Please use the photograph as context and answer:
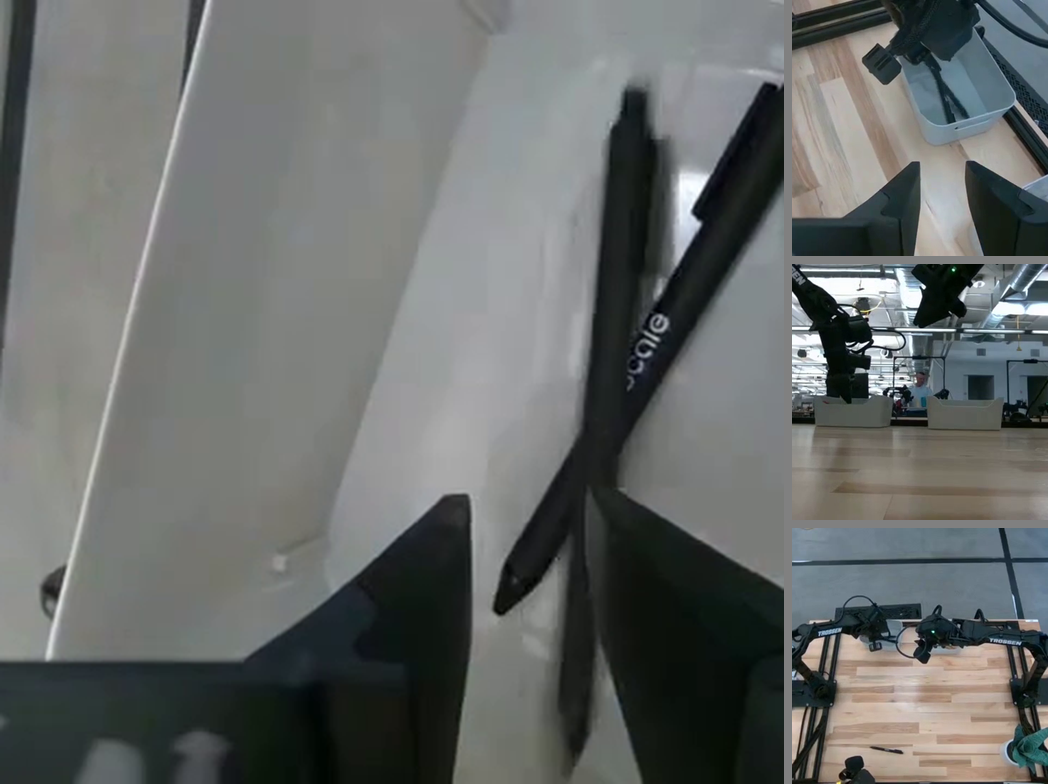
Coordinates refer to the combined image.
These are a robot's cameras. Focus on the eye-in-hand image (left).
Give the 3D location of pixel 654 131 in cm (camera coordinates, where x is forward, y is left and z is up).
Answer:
(15.6, -6.0, 5.9)

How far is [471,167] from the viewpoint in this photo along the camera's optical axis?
17.8 cm

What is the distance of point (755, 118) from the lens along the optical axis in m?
0.145

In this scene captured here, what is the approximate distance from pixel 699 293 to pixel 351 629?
0.392 feet

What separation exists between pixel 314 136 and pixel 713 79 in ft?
0.290

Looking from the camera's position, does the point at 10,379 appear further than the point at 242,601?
Yes

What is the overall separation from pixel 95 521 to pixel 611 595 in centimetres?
9.4

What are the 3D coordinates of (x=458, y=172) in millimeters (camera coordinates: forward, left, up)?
(179, -17, 56)

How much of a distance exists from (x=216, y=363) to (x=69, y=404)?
60.71 inches

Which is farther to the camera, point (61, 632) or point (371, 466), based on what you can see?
point (371, 466)

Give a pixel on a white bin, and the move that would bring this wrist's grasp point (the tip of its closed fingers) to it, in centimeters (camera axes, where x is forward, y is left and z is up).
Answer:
[301,283], offset (5.4, 4.1, 4.5)

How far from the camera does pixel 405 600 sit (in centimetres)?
7.0

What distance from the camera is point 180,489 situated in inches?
5.87

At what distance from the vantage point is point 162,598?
15.1 centimetres

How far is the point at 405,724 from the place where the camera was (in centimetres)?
5.3

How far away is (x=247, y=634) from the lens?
17.0cm

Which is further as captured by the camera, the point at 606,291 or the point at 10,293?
the point at 10,293

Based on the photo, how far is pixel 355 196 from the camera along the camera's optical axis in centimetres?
16.9
